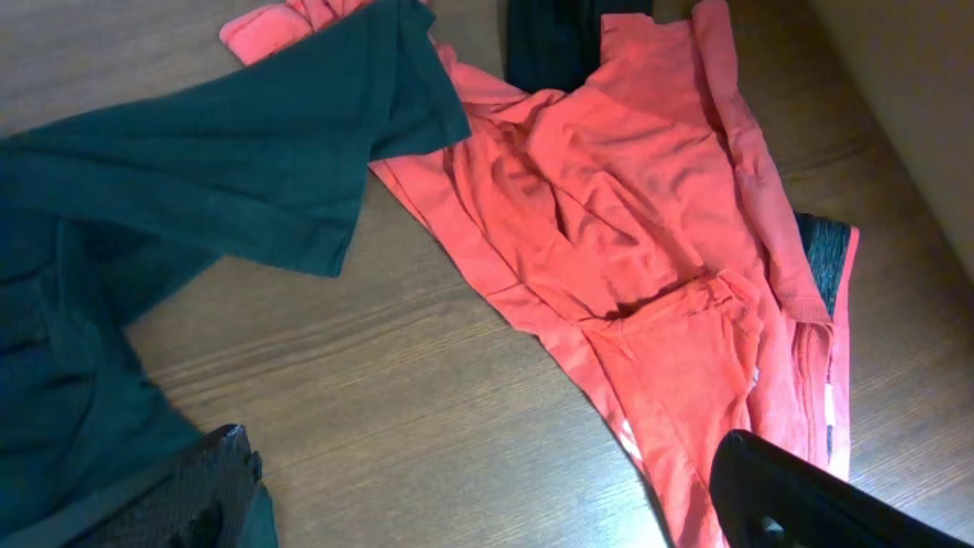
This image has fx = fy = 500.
How far forward must the end effector still travel before its fingertips come level with the dark cloth seen at (160, 183) in metres?
The along-axis distance from the fingertips to the dark cloth seen at (160, 183) works out to 0.314 m.
I need to line up with the dark cloth seen at (160, 183). How far sideways in metres?
The sideways correction needed to align the end effector with the dark cloth seen at (160, 183) is 0.261 m left.
